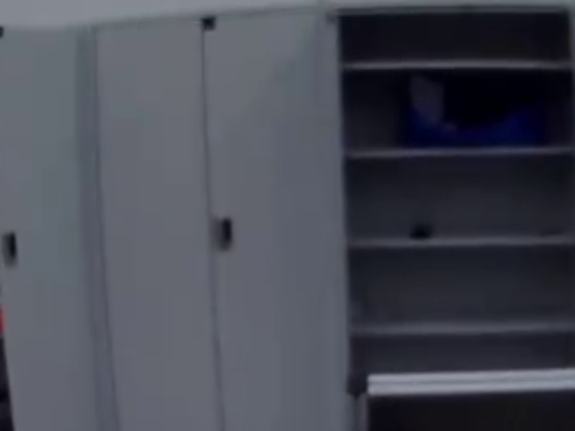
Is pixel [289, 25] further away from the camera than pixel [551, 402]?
yes
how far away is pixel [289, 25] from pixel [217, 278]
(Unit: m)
I get 1.02 metres.
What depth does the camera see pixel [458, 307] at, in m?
Close to 3.72 metres.
